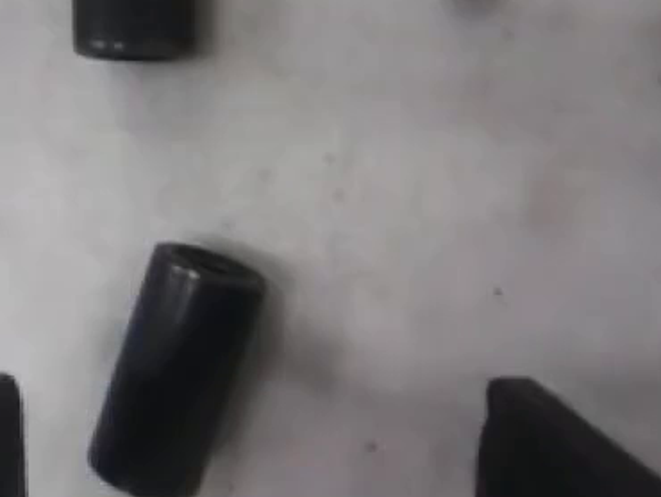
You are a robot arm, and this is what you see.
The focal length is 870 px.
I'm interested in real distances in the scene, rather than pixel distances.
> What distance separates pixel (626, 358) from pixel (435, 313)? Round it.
distance from pixel (626, 358) to pixel (435, 313) is roughly 1 inch
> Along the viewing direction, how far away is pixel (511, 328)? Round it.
Relative to the camera, pixel (511, 328) sits at a depth of 5 inches.
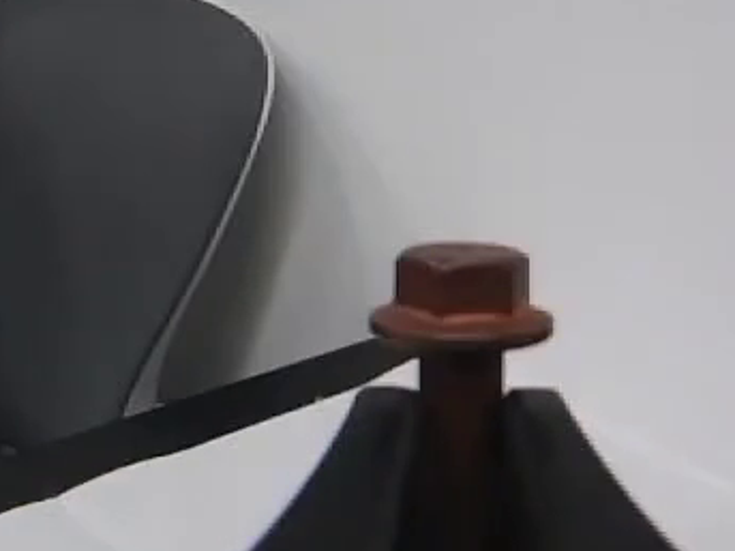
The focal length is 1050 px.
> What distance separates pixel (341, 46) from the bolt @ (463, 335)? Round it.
distance from pixel (341, 46) to the bolt @ (463, 335) is roughly 35 inches
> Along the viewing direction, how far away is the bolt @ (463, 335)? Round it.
Relative to the camera, the bolt @ (463, 335) sits at a depth of 4 inches.
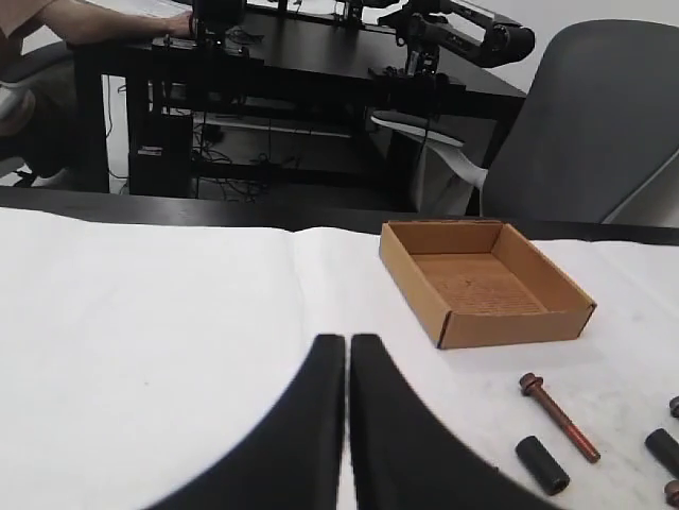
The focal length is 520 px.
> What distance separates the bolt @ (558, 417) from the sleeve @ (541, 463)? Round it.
distance from the bolt @ (558, 417) to the sleeve @ (541, 463) is roughly 2 inches
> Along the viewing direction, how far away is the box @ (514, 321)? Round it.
Relative to the camera, the box @ (514, 321) sits at a depth of 18 inches.
